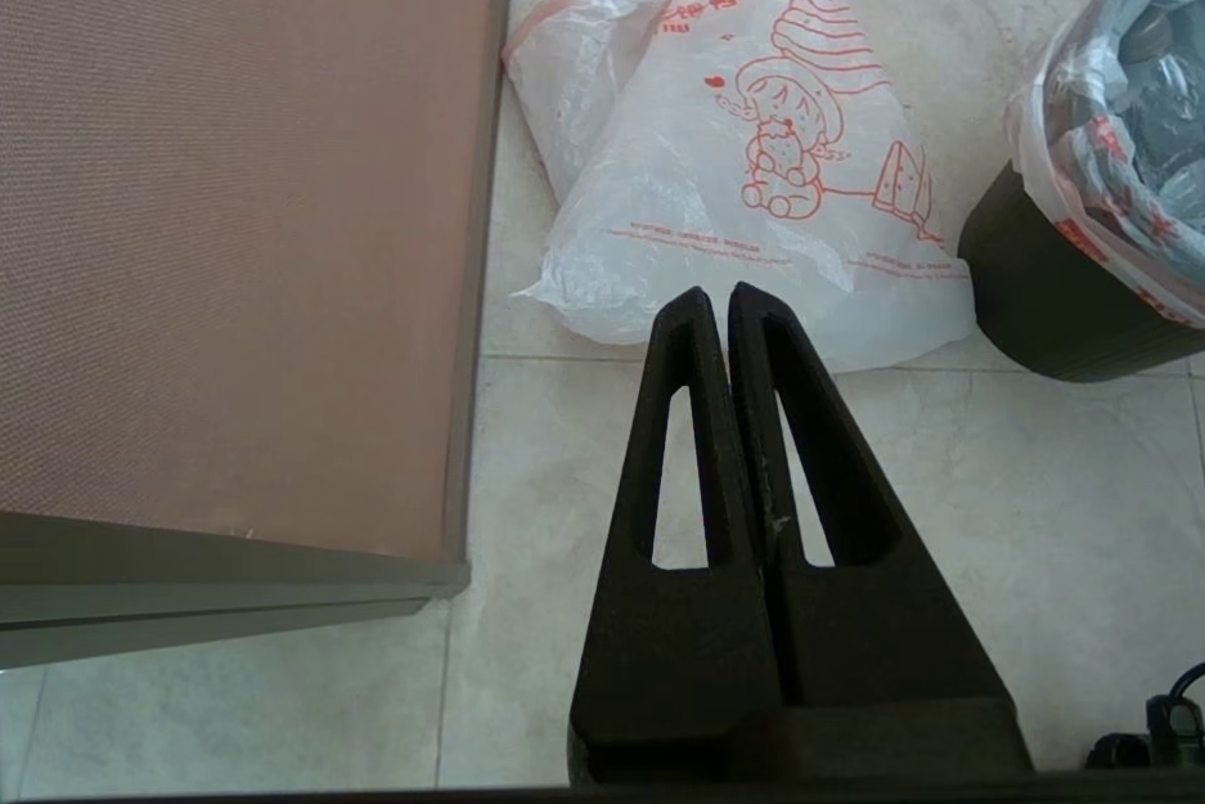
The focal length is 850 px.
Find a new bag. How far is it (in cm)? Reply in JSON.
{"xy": [731, 198], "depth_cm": 60.6}
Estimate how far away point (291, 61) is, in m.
0.334
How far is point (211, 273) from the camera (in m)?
0.282
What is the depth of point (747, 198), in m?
0.615
